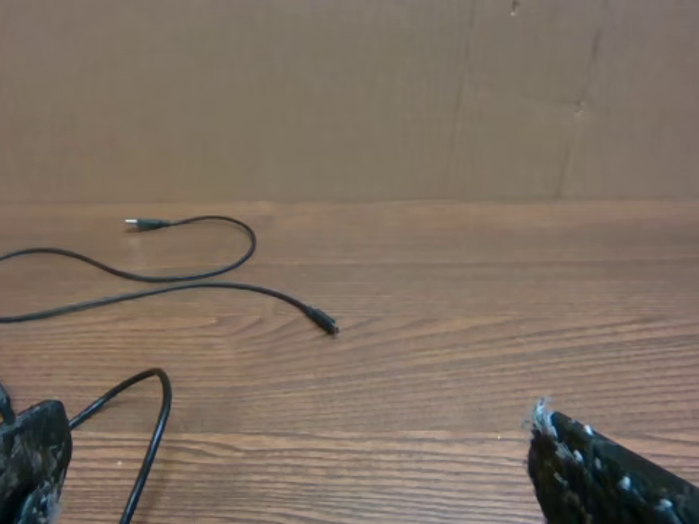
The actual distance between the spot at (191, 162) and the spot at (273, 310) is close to 277 mm.
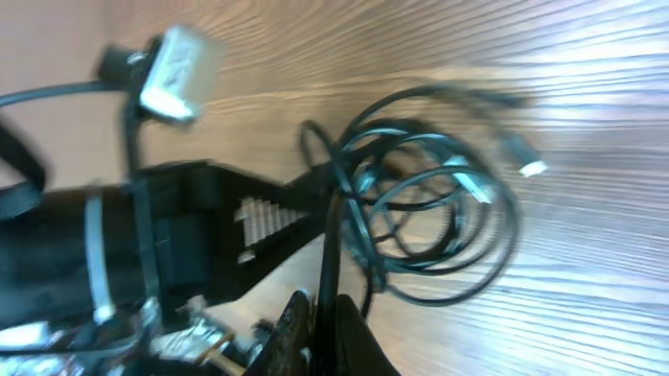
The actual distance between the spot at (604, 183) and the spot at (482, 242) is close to 104 mm.
